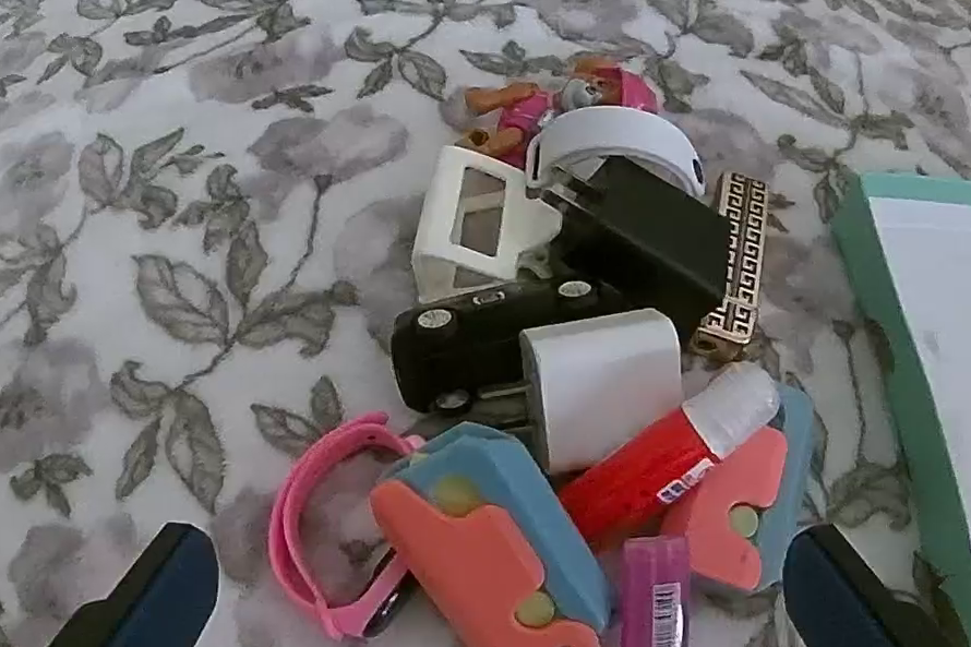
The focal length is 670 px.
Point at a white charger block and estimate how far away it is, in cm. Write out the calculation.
Position in the image: (606, 379)
Edges: (530, 403), (681, 377)
Size in the image = √((681 - 530)² + (403 - 377)²) = 153 px
True size ≈ 4.4 cm
Distance from the camera = focal length · true size / size in the image = 670 · 4.4 / 153 = 19.3 cm
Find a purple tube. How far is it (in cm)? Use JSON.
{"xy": [654, 566], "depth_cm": 16.3}
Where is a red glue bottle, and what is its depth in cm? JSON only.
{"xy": [684, 443], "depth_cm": 17.1}
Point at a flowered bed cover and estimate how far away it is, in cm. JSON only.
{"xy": [66, 251], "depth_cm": 24.3}
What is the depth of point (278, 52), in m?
0.303
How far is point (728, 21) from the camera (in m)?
0.321
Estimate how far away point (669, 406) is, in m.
0.188
